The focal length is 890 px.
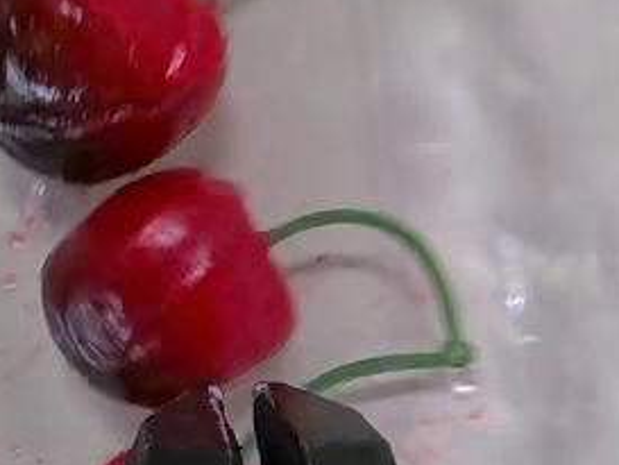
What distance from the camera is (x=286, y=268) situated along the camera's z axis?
0.414 feet

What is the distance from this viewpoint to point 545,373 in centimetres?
13.3

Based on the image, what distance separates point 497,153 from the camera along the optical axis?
130 mm

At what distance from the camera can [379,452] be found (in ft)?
0.26

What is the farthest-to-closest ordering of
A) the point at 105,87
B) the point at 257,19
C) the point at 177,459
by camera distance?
1. the point at 257,19
2. the point at 105,87
3. the point at 177,459

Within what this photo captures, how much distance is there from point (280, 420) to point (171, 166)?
0.05m

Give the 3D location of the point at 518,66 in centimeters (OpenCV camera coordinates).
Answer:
(2.8, -2.2, 13.0)

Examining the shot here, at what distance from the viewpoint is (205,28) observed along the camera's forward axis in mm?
104

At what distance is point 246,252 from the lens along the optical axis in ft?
0.35

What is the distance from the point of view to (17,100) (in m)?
0.10

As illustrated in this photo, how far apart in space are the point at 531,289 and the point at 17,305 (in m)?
0.07

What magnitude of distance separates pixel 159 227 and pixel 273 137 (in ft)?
0.09

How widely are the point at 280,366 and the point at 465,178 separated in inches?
1.44

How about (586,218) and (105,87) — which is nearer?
(105,87)

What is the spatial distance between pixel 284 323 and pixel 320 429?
1.17 inches

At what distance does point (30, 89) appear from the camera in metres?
0.10

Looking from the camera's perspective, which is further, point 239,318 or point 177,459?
point 239,318

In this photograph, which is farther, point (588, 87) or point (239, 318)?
point (588, 87)

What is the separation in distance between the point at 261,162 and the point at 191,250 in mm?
24

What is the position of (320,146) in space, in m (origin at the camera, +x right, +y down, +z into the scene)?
(0.001, -0.011, 0.125)

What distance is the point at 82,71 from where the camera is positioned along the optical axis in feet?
0.32

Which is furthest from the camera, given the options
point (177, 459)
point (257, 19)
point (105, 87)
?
point (257, 19)

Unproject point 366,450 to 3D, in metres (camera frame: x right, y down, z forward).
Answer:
(0.005, 0.019, 0.080)
